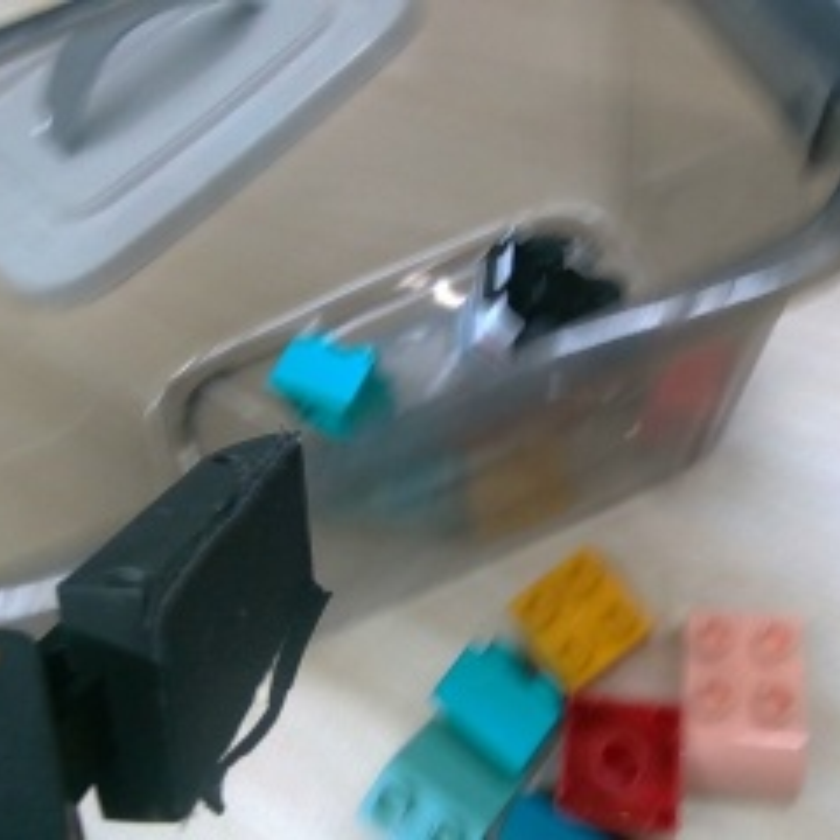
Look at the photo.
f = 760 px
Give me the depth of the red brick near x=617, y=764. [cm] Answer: About 20.3 centimetres from the camera.
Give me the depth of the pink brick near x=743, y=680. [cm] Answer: About 20.7 centimetres from the camera.
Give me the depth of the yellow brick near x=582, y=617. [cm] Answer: About 22.0 centimetres from the camera.
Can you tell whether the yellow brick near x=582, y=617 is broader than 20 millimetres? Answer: yes
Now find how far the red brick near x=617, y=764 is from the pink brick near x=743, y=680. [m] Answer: I get 0.041 metres.
